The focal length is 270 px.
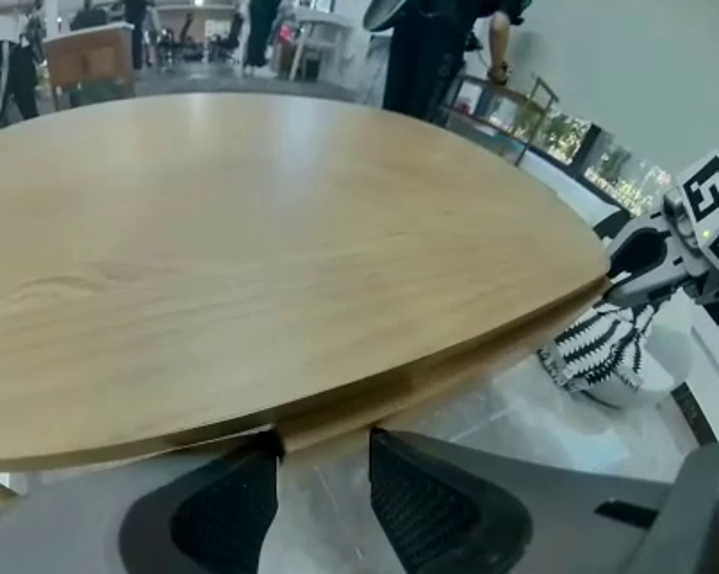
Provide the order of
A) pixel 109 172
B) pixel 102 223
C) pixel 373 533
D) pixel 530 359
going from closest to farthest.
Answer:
pixel 102 223
pixel 109 172
pixel 373 533
pixel 530 359

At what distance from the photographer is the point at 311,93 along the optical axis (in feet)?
6.91

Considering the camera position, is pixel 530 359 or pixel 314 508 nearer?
pixel 314 508

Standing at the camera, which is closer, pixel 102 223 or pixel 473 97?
pixel 102 223

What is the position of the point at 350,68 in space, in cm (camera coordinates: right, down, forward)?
(-1.8, -226.2, 239.6)

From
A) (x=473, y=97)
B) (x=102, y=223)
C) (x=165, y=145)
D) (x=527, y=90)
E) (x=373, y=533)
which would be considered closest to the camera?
(x=102, y=223)

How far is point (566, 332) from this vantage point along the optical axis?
2.388ft

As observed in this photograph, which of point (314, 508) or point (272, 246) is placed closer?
point (272, 246)

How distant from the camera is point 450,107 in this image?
172.4 centimetres

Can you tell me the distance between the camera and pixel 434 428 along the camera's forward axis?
53.0 cm

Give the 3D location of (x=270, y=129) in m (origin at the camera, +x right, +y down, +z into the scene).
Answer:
(-0.075, -0.143, 0.214)

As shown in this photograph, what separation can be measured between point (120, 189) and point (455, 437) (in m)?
0.66

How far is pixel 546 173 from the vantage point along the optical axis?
1.40 meters

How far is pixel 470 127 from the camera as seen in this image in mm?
1735

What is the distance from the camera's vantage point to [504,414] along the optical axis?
1.990 ft

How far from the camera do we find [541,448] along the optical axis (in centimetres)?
56.5

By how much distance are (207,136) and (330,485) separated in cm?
52.5

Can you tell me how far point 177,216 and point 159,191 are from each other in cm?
2.9

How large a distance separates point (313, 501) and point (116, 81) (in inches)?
102.67

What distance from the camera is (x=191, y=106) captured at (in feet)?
0.82

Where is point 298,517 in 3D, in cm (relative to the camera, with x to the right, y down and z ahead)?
(-8.6, 37.7, 34.8)

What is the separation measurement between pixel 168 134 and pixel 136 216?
0.13 m

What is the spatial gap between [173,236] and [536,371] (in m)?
0.95
